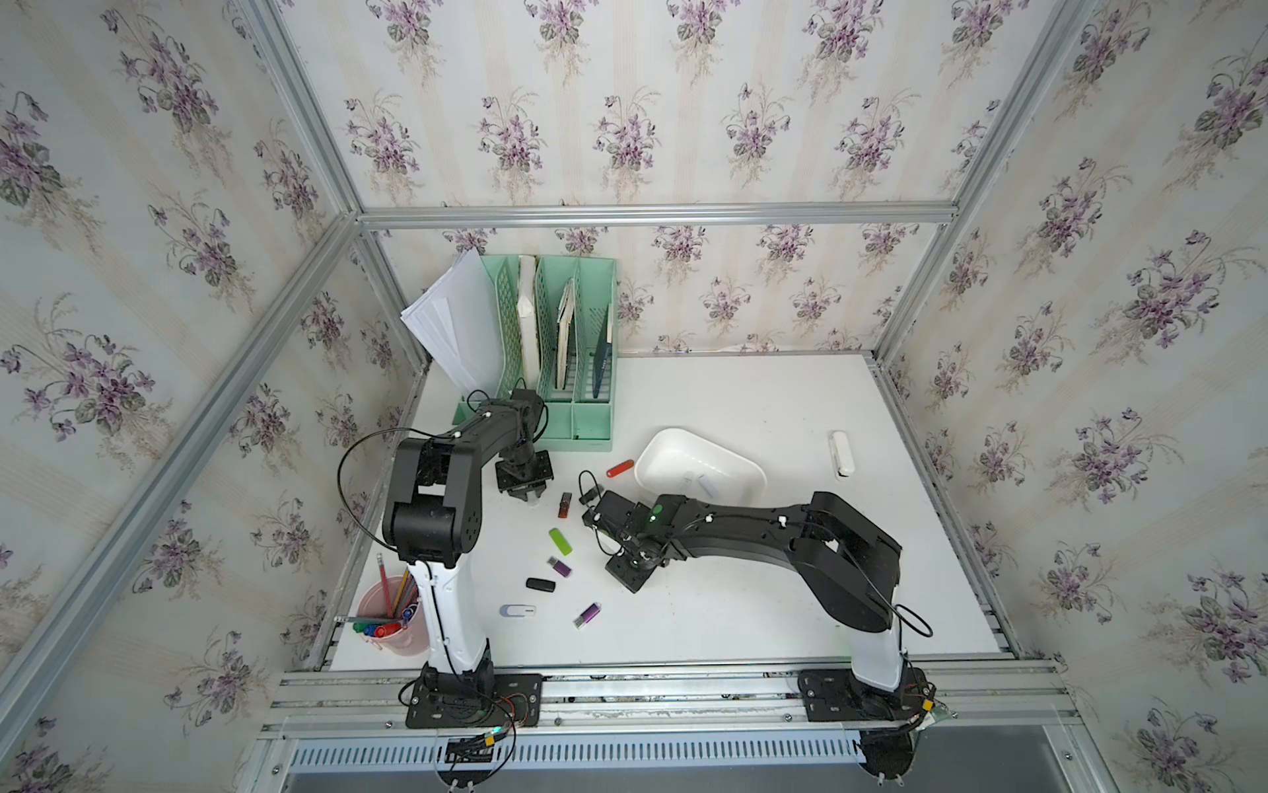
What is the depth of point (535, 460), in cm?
87.8
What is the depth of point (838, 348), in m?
1.279
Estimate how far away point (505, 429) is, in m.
0.708
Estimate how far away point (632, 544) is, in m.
0.732
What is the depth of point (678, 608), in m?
0.840
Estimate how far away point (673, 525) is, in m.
0.617
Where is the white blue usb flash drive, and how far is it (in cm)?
(706, 482), 99.4 cm
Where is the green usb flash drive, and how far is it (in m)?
(562, 543), 0.912 m
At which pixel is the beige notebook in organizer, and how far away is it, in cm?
(563, 340), 103.2 cm
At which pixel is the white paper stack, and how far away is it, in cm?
(471, 343), 99.2 cm
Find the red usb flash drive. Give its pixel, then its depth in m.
(621, 468), 1.018 m
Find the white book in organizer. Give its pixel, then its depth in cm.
(528, 340), 100.0 cm
